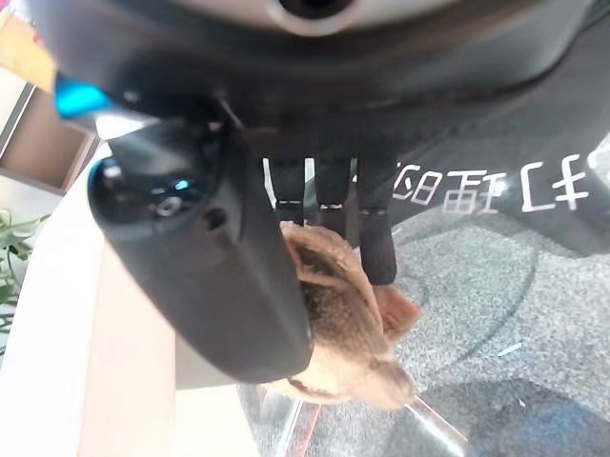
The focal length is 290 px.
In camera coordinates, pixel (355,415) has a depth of 469 mm.
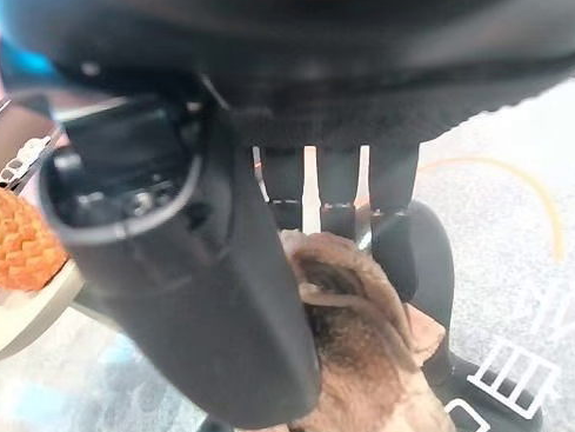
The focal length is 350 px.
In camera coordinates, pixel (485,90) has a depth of 58 mm.
